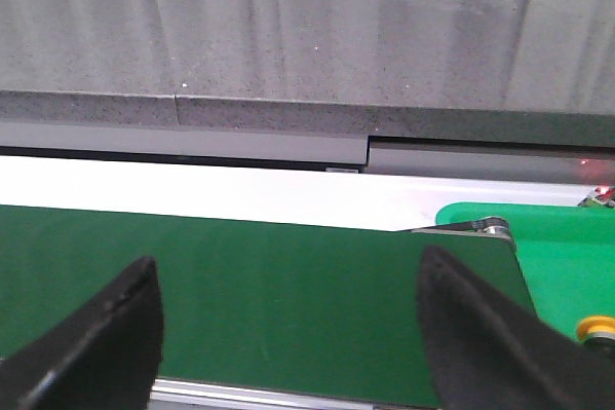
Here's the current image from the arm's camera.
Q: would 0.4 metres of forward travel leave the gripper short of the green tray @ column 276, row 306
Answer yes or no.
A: no
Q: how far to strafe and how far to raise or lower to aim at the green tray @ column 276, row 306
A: left: 0.01 metres, down: 0.15 metres
